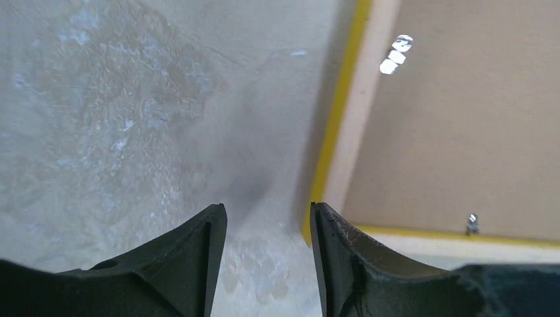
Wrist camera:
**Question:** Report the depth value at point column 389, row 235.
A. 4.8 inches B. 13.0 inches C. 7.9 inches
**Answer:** C.

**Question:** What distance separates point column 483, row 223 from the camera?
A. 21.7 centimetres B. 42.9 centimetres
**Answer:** A.

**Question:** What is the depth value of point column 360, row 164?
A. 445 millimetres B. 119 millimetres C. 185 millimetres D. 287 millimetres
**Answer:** C.

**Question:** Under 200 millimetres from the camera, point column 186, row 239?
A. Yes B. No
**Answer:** A.

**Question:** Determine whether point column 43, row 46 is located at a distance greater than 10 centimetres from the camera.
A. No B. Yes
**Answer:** B.

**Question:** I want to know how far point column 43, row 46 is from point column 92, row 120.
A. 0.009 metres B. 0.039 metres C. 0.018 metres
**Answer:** B.

